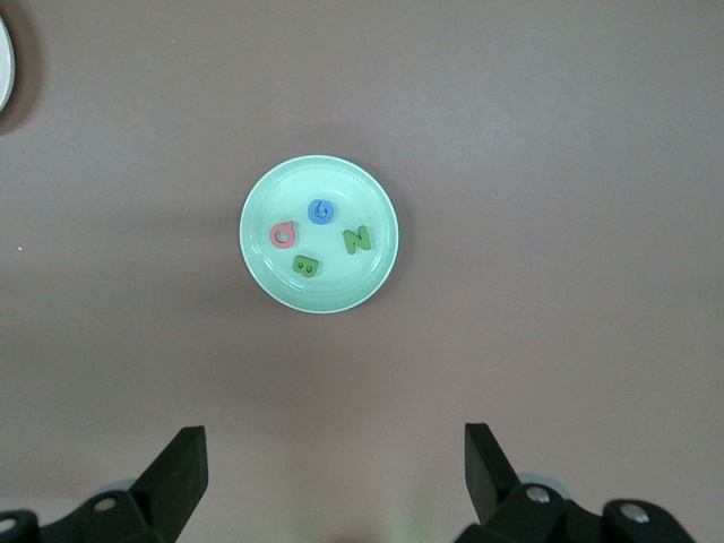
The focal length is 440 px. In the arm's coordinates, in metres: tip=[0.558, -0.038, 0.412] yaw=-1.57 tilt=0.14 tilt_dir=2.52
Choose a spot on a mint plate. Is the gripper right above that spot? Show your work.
Mint plate: at (272, 199)
Spot straight below the gripper: (378, 248)
Gap right in the image ≈ -0.134 m
Gap up in the image ≈ 0.062 m
Image right, in the arm's axes = (cos(yaw), sin(yaw)) = (cos(-1.57), sin(-1.57)) = (0.001, -1.000)
Image up, in the arm's axes = (-sin(yaw), cos(yaw)) = (1.000, 0.001)
Move = gap right · image right + gap up · image up = -0.134 · (0.001, -1.000) + 0.062 · (1.000, 0.001) = (0.062, 0.134) m
New position = tip + move = (0.558, -0.038) + (0.062, 0.134) = (0.620, 0.096) m
Length of the move = √(0.062² + 0.134²) = 0.148 m
Lined up (within 0.02 m)? 0.148 ≥ 0.02, so no
